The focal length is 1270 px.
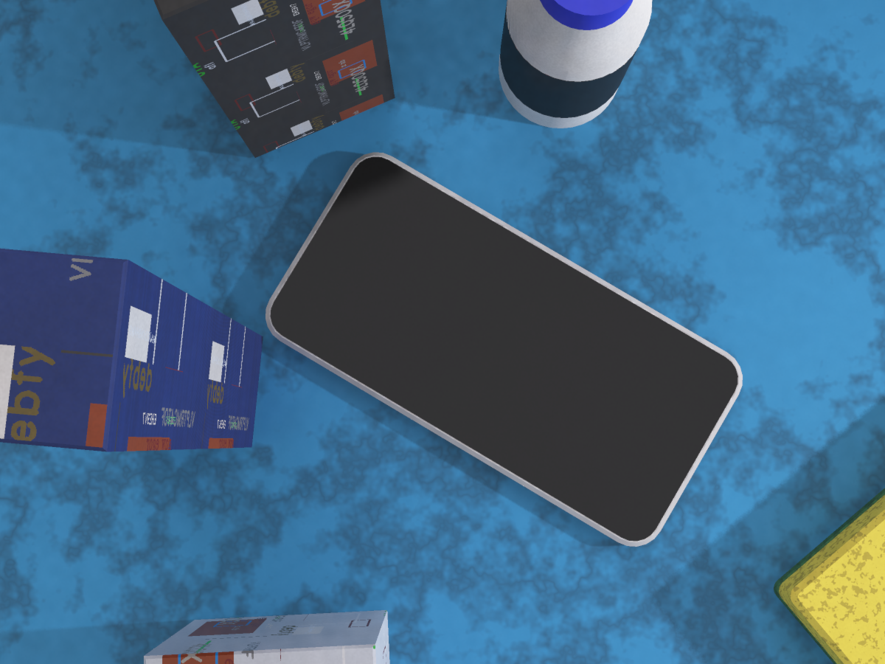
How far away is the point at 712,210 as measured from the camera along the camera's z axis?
17.94 inches

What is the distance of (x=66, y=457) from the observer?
0.449m

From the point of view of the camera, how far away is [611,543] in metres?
0.446

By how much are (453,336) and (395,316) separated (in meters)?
0.022

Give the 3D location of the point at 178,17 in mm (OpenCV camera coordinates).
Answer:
(-65, -77, 310)

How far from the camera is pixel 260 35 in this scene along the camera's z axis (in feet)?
1.129

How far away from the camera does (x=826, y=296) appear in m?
0.453

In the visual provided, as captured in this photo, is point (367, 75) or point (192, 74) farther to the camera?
point (192, 74)

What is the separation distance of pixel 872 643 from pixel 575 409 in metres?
0.124

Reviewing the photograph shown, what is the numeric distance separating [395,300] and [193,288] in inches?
2.89

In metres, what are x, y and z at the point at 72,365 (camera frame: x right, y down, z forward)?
(-0.075, 0.007, 0.257)

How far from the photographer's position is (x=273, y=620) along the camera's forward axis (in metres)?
0.432

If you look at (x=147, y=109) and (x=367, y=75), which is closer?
(x=367, y=75)

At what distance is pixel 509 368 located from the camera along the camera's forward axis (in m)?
0.443

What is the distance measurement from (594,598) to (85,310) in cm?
24.5

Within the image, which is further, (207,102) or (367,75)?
(207,102)

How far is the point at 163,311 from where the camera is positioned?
0.295 meters
